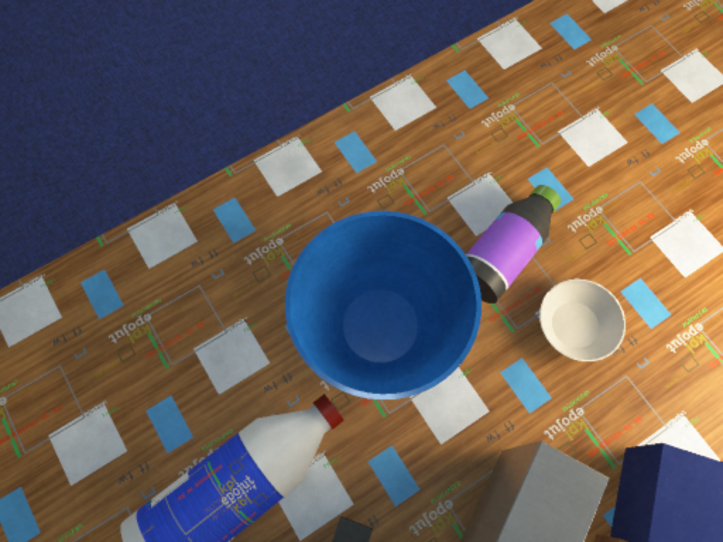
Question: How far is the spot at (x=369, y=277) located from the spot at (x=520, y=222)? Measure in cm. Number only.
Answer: 15.7

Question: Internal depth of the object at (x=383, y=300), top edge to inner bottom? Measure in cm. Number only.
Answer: 8.6

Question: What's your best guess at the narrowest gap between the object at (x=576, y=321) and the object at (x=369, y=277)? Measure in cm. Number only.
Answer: 8.6

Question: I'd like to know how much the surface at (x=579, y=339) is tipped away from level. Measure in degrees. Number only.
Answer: 1

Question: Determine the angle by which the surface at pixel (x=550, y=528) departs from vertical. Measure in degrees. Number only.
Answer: 90

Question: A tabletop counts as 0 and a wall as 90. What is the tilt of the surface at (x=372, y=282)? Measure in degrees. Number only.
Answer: 51

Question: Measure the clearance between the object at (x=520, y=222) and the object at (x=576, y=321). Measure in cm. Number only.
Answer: 3.3

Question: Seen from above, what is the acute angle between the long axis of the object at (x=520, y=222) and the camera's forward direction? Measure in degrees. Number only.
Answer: 40

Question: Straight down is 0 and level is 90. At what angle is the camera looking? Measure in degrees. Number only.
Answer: 20

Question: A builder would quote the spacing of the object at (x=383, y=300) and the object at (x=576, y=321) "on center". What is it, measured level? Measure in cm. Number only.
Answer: 19.5

